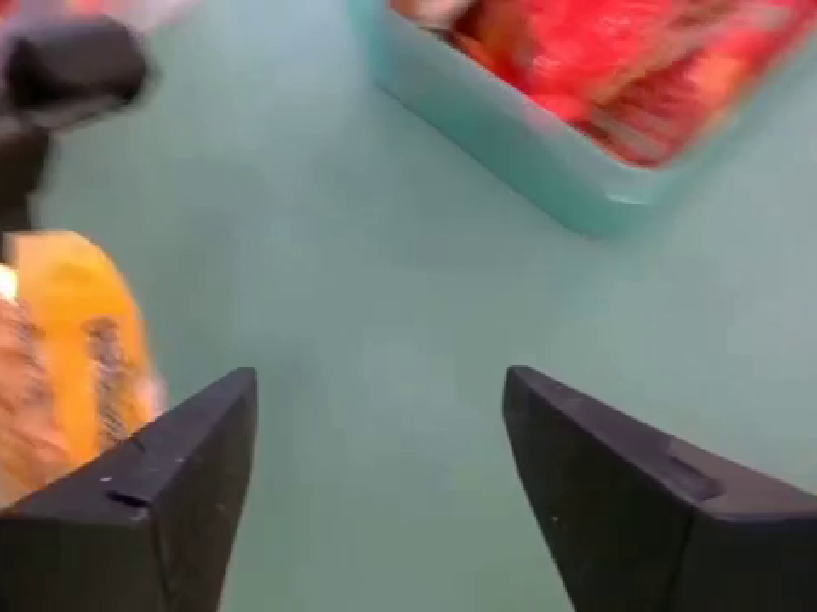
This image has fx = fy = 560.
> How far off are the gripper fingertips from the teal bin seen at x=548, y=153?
0.164 m
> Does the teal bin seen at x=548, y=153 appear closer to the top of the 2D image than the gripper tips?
yes
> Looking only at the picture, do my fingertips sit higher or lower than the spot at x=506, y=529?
higher
